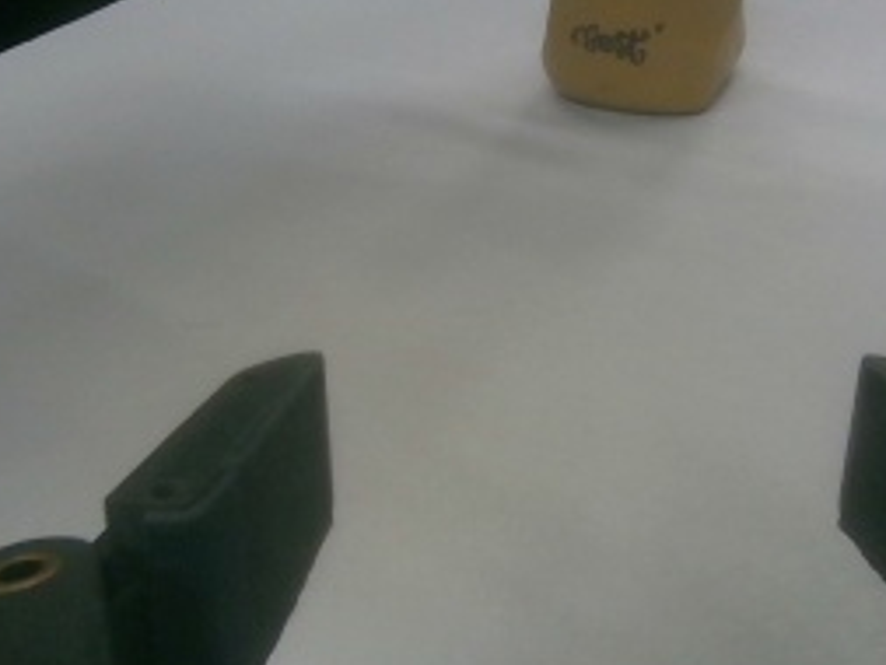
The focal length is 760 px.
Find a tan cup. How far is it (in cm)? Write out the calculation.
Location: (646, 19)
Endpoints: (548, 15), (744, 22)
Size in pixels = sqrt((744 - 548)^2 + (22 - 15)^2) = 196 px
Real size ≈ 7.8 cm
Distance = focal length * real size / size in pixels = 760 * 7.8 / 196 = 30.2 cm
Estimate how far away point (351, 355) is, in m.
0.234
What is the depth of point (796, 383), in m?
0.205
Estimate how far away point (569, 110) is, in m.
0.330
